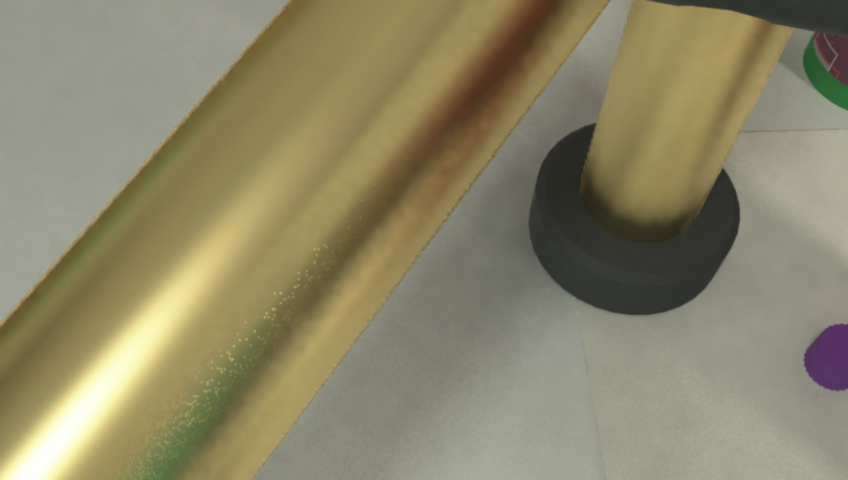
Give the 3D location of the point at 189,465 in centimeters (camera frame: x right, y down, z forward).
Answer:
(-3.9, 3.7, 14.3)

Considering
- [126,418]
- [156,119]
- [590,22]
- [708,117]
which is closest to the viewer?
[126,418]

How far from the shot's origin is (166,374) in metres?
0.141

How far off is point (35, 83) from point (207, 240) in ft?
1.256

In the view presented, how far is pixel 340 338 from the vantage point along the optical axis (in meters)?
0.162

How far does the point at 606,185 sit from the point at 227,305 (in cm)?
24.9

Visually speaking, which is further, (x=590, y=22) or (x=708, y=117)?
(x=708, y=117)

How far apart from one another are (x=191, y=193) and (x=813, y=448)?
0.318 m

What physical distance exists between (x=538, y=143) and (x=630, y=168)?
0.118 meters

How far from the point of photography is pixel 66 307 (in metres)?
0.144

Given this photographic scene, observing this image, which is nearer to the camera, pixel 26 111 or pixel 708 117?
pixel 708 117

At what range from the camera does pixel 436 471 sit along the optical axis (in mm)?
364

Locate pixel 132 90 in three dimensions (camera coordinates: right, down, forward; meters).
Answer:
(-0.160, -0.082, 0.473)

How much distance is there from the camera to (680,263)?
0.377 metres

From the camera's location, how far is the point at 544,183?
0.400 m

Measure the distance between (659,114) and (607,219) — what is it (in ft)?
0.242

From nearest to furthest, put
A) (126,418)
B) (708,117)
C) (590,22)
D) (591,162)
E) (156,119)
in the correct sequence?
(126,418)
(590,22)
(708,117)
(591,162)
(156,119)

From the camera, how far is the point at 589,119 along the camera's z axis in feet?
1.538

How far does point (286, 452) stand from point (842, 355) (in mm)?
243

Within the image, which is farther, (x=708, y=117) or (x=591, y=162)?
(x=591, y=162)

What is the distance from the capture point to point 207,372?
0.469ft

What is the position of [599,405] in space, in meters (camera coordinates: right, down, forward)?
(0.077, 0.072, 0.379)

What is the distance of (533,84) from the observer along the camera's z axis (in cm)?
18.1
